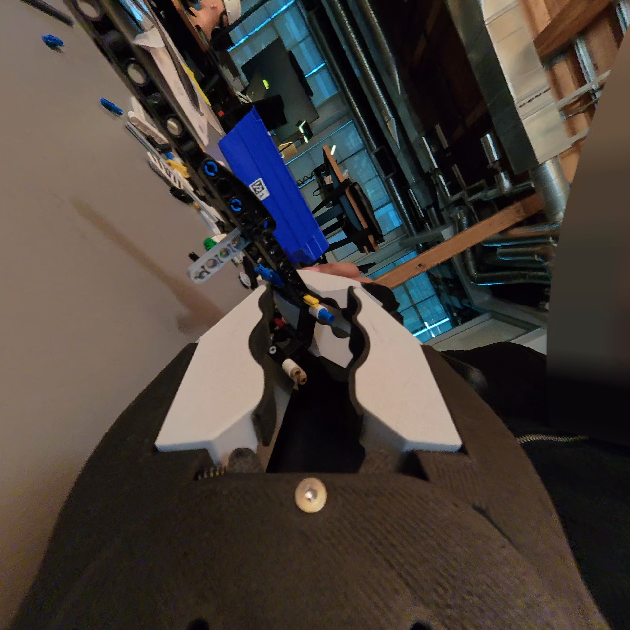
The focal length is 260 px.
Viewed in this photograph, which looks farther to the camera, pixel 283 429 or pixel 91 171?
pixel 283 429

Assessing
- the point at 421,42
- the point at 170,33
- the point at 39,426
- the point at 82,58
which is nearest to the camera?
the point at 39,426

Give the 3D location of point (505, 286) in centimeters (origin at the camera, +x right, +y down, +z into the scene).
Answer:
(283.9, -41.8, 394.0)

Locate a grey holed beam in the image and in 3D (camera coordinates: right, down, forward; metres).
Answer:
[218, 257], at (-0.052, -0.031, 0.142)

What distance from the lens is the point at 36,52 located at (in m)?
0.168

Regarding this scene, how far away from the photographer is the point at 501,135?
7.786ft

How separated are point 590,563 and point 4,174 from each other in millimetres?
371

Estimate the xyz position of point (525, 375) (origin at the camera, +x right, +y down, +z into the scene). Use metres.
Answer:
(0.236, 0.068, 0.296)

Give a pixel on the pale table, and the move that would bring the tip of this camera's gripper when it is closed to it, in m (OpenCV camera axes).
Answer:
(68,238), offset (-0.115, -0.021, -0.029)

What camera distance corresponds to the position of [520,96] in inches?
82.30

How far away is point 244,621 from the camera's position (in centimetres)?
3.7

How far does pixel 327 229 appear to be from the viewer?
2.836m

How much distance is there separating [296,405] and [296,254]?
1.219ft

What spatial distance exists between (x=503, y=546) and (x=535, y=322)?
383.7 centimetres

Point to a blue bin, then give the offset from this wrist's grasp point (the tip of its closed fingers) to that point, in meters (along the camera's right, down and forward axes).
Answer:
[269, 191], offset (-0.093, -0.238, 0.387)

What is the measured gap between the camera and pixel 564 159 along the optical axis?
261.6cm

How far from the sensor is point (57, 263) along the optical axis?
0.113 m

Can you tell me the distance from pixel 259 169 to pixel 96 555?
0.602m

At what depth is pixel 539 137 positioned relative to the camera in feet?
7.022

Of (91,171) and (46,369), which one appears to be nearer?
(46,369)
